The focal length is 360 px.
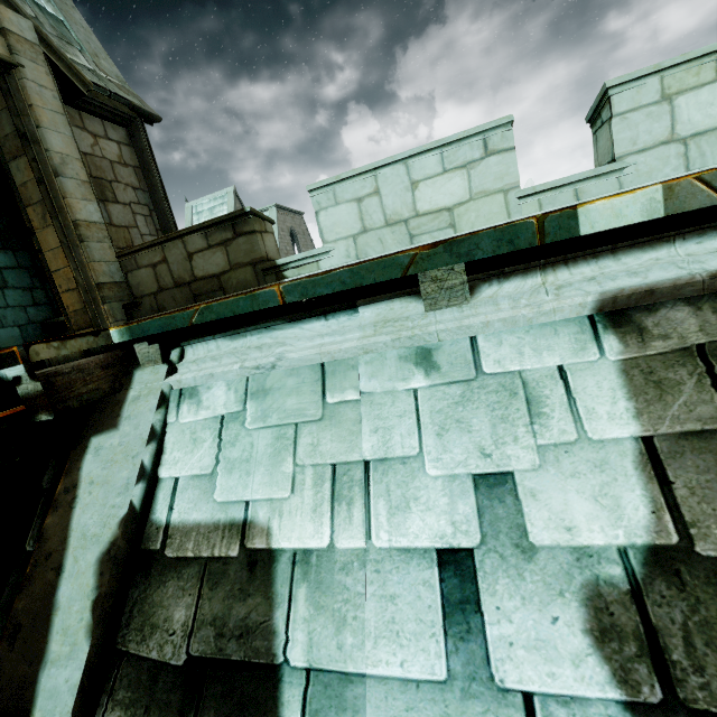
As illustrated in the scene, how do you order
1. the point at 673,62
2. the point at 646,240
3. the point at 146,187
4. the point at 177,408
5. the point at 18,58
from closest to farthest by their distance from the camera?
the point at 646,240, the point at 177,408, the point at 673,62, the point at 18,58, the point at 146,187

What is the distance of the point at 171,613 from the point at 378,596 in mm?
1003

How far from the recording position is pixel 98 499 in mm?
2004

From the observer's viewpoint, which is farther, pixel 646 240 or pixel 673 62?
pixel 673 62

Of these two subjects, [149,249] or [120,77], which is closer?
[149,249]

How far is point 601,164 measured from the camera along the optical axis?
13.8 feet

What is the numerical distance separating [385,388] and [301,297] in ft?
2.22

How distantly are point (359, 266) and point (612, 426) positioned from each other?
50.8 inches

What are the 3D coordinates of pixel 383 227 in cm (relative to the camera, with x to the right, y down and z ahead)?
(32, -168, 462)

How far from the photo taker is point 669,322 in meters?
1.42

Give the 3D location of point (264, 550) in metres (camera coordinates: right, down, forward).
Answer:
(-0.43, 0.89, 1.65)

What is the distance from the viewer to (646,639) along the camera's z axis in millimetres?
1098

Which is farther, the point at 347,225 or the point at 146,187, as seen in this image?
the point at 146,187

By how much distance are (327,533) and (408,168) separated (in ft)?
13.8

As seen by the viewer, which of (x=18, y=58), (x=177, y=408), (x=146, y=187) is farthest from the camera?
(x=146, y=187)

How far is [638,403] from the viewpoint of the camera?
53.9 inches

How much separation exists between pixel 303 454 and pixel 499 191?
12.9ft

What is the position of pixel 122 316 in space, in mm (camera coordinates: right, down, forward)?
(-3931, -700, 5977)

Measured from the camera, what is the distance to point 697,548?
1161 millimetres

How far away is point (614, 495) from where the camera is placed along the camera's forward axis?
4.22 ft

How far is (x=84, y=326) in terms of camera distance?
5.79 metres

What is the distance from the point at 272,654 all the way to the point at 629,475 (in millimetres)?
1534

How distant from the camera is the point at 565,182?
13.1ft
